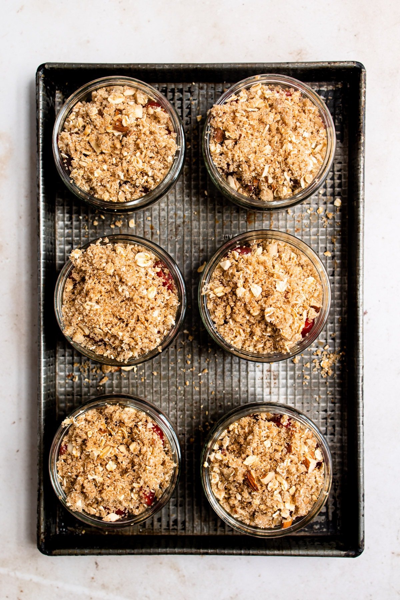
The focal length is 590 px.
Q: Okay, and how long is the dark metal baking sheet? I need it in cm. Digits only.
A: 36.0
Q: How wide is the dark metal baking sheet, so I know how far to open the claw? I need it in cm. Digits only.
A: 23.7
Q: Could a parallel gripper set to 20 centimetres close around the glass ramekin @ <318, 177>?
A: Yes
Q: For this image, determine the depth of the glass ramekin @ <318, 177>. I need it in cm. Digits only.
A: 40.3
